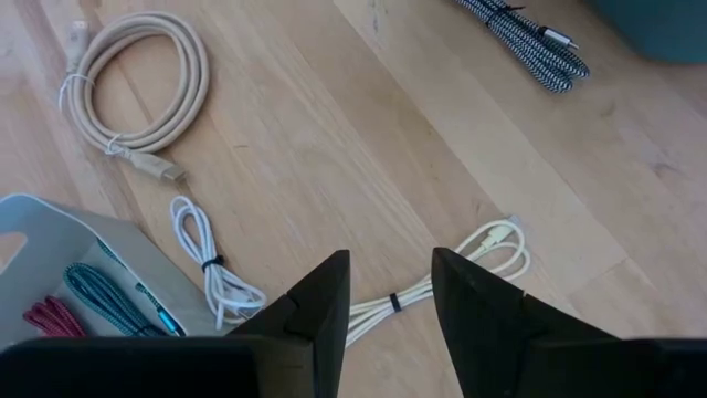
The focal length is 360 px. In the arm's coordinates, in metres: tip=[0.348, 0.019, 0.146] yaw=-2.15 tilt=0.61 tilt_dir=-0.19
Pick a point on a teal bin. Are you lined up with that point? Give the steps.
Teal bin: pixel (661, 25)
Spot straight below the gripper: (424, 268)
Error right in the picture ≈ 0.152 m
Error up in the picture ≈ 0.148 m
Picture right, in the arm's axes = (cos(yaw), sin(yaw)) = (cos(-2.15), sin(-2.15)) = (-0.547, -0.837)
Picture up, in the arm's axes = (-sin(yaw), cos(yaw)) = (0.837, -0.547)
Move = error right × picture right + error up × picture up = 0.152 × (-0.547, -0.837) + 0.148 × (0.837, -0.547) = (0.041, -0.208) m
Target = tip + move = (0.348, 0.019) + (0.041, -0.208) = (0.389, -0.189) m
Distance to move = √(0.041² + (-0.208)²) = 0.212 m
Lined up (within 0.02 m)? 0.212 ≥ 0.02, so no
